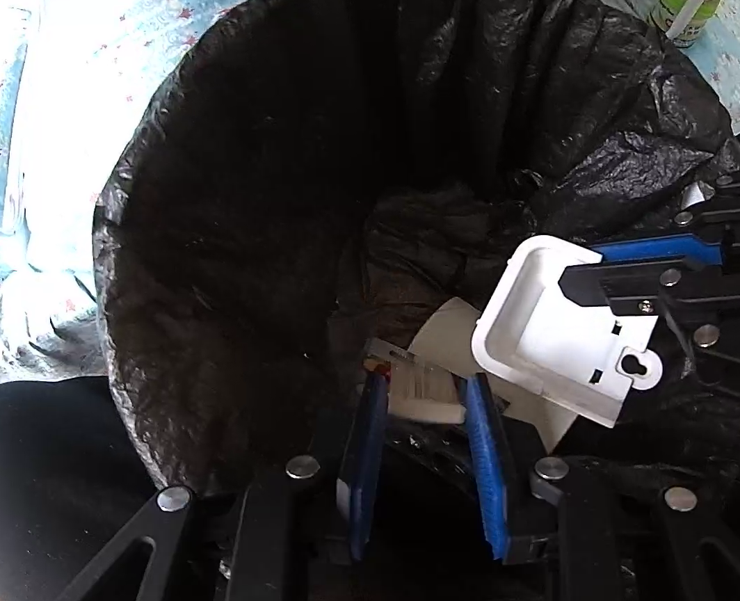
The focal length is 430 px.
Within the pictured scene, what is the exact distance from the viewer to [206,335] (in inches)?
4.67

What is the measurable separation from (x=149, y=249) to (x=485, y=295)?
0.184 meters

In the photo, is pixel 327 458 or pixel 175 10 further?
pixel 175 10

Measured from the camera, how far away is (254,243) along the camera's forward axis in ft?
0.497

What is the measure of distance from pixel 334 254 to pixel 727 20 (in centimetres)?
67.2

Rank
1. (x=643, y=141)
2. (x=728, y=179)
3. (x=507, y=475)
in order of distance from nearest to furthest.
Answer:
(x=507, y=475)
(x=728, y=179)
(x=643, y=141)

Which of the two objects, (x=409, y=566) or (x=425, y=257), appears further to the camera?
(x=425, y=257)

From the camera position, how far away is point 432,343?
0.233 metres

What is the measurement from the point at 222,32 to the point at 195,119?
2.8 centimetres

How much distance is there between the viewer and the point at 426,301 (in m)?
0.243

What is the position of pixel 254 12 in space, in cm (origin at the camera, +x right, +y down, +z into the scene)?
(-3.9, -8.7, 10.6)

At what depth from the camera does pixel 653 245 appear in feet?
0.386

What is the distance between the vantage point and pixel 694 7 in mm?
255

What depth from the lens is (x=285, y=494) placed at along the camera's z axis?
7.3cm

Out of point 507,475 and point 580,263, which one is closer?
point 507,475

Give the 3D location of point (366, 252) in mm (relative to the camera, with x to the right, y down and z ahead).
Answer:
(-2, -28, 247)

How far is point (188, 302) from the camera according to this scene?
4.60 inches

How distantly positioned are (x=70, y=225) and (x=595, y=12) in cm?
35.3

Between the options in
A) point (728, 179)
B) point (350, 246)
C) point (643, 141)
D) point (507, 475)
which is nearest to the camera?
point (507, 475)

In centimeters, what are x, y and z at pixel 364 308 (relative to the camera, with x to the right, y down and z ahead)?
(-0.3, 0.5, 24.8)

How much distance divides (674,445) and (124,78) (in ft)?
1.411

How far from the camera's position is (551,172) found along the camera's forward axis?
19.0 cm

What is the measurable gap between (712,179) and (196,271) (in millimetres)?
192
